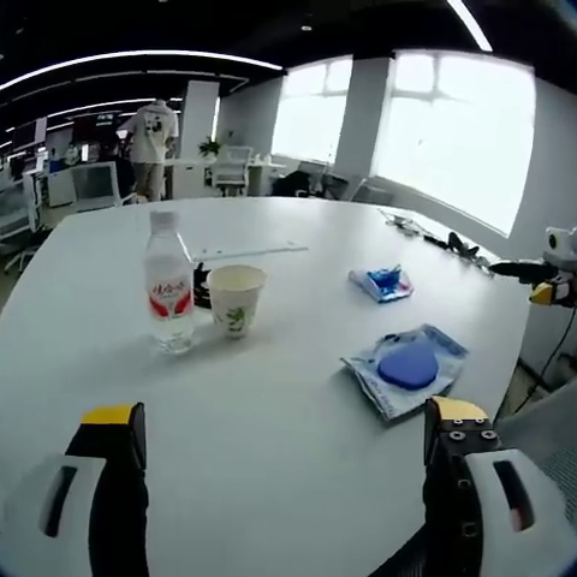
If the camera faces along -z, as in OpenGL, which would have the larger z coordinate, the paper cup or the white strip?
[A] the white strip
[B] the paper cup
Answer: B
Which way should the small blue packet near (382,283) slide to reach the farther side edge of the photo, left or right?
[A] left
[B] right
Answer: A
In standard pixel coordinates, does the small blue packet near (382,283) have a smaller x-coordinate than the white strip?
[A] no
[B] yes
Answer: A
